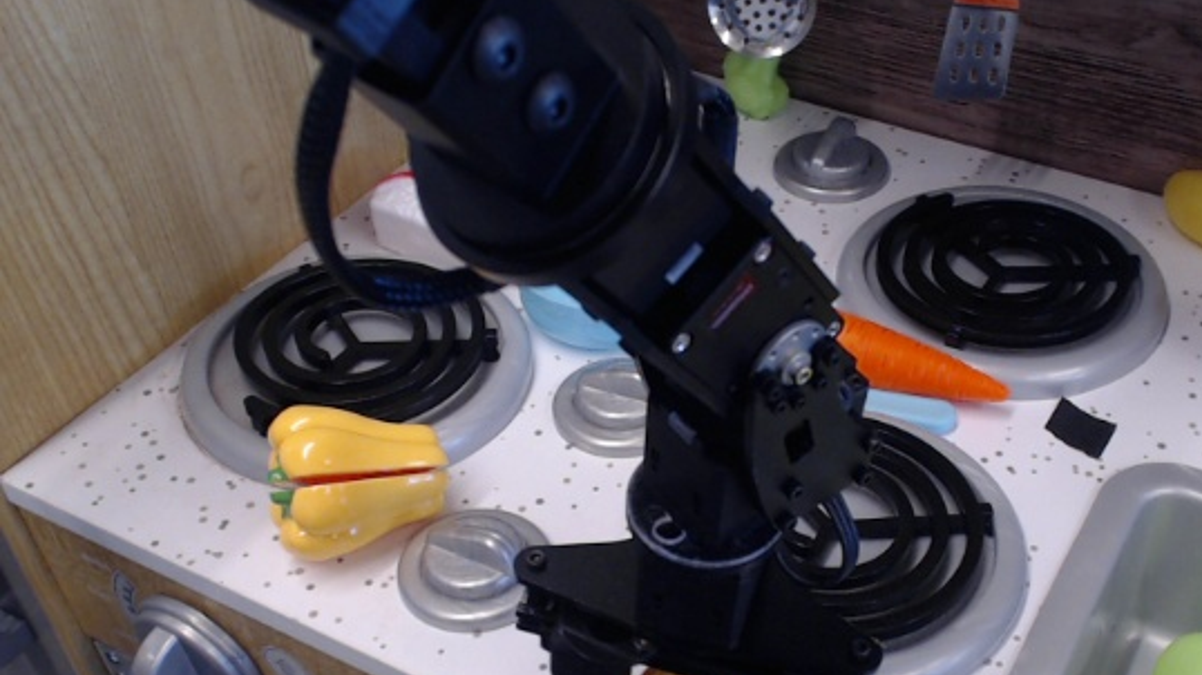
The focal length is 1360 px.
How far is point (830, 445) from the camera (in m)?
0.304
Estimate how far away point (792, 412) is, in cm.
28.2
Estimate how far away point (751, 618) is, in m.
0.364
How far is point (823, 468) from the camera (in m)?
0.309
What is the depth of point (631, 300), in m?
0.240
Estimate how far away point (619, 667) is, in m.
0.410
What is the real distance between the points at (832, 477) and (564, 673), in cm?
10.9
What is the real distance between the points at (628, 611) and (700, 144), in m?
0.163
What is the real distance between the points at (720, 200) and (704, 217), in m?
0.004
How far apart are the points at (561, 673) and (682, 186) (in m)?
0.187
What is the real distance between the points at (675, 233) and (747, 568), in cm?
10.8
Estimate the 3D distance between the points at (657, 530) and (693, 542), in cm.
0.9
